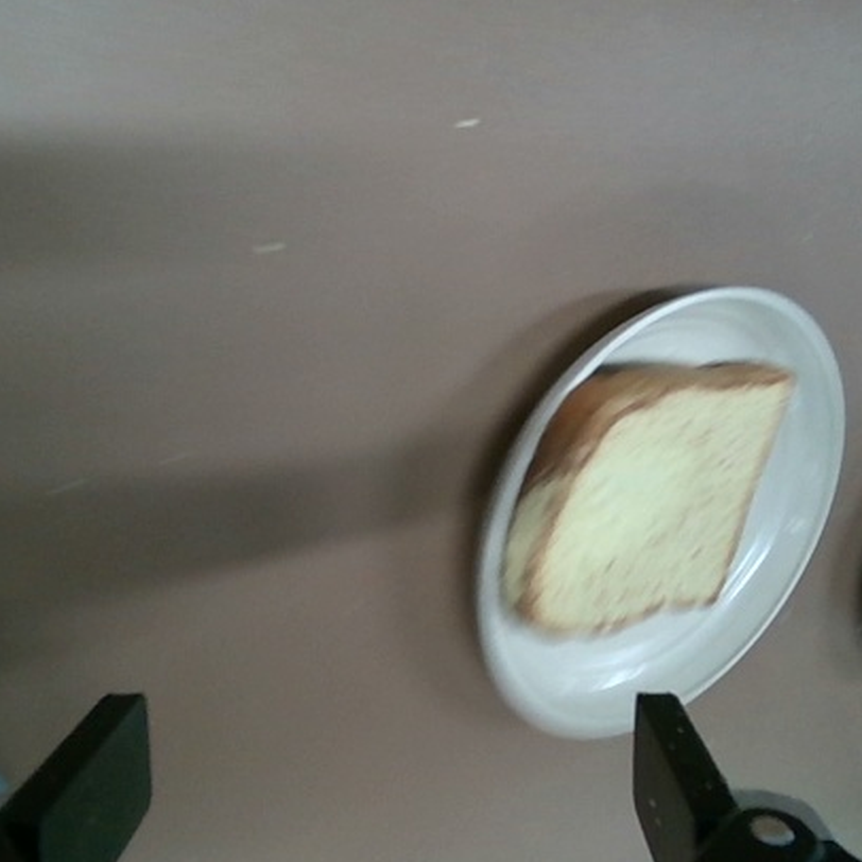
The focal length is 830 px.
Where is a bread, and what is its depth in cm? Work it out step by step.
Position in the image: (648, 459)
Edge pixels: (589, 631), (682, 367)
Size in pixels = sqrt((682 - 589)^2 + (631 - 367)^2) = 280 px
Actual size ≈ 11.7 cm
Distance = focal length * actual size / size in pixels = 830 * 11.7 / 280 = 34.7 cm
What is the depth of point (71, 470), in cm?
23.5
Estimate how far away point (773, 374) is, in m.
0.354
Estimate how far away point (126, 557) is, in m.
0.252
